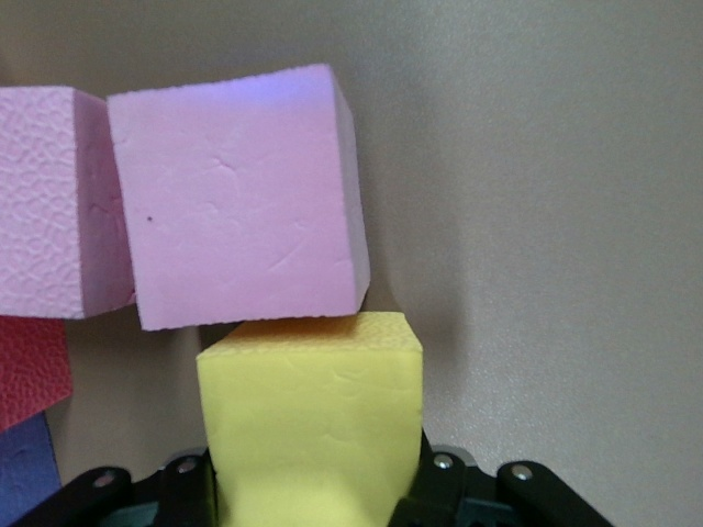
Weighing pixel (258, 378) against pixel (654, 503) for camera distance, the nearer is pixel (258, 378).
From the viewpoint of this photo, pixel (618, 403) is 16 cm away.
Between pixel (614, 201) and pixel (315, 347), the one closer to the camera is pixel (315, 347).
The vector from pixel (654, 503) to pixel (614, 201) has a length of 12 cm.
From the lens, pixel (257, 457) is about 11 cm away.
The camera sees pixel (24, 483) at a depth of 18 cm.
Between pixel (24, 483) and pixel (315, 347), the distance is 16 cm.
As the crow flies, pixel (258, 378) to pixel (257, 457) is 2 cm.
